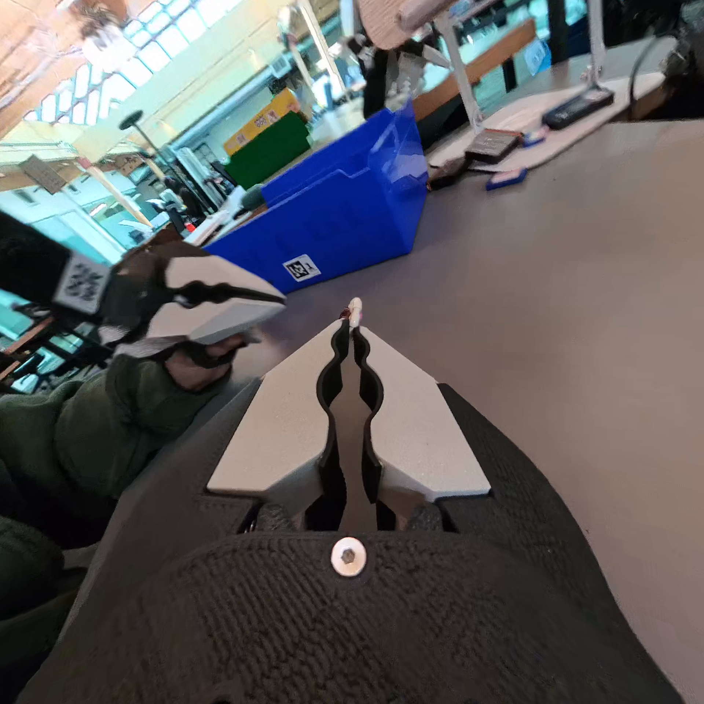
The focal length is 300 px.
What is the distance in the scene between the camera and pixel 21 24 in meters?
3.62

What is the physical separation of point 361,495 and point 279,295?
12.3 centimetres

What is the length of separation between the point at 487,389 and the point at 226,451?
0.467 ft

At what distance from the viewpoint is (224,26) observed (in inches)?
179.05

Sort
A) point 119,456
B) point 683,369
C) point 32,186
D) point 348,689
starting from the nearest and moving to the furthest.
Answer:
point 348,689
point 683,369
point 119,456
point 32,186

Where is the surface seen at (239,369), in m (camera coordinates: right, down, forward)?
(-0.128, 0.019, 0.336)

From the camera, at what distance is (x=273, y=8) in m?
4.49

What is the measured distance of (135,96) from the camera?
4.73 metres

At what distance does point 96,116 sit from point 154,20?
1.67 meters

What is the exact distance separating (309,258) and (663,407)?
316mm

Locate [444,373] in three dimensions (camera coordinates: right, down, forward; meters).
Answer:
(0.060, 0.014, 0.189)

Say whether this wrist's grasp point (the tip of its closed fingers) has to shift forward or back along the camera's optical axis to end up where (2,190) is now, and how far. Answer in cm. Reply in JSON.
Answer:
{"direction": "forward", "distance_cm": 428.0}

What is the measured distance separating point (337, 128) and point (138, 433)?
97.6 centimetres

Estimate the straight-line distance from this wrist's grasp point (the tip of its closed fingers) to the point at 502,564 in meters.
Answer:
0.12

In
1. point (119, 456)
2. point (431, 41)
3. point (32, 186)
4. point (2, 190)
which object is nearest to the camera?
point (119, 456)

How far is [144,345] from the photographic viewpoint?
0.662 ft

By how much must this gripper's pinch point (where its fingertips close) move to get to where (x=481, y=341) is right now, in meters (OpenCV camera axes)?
(0.084, 0.007, 0.038)

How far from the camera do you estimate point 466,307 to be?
8.62 inches

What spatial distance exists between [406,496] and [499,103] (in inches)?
26.08

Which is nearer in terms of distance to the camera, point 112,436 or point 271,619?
point 271,619

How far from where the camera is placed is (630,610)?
0.304 feet

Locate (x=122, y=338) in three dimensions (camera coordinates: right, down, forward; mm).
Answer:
(-162, -9, 208)

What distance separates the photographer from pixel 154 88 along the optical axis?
472.8cm

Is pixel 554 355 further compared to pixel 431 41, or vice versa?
pixel 431 41

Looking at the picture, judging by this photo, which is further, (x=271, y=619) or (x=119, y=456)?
(x=119, y=456)

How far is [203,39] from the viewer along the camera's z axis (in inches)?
180.25

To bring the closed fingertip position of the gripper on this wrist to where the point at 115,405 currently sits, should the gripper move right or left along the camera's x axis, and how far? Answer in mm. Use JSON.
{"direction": "left", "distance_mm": 214}
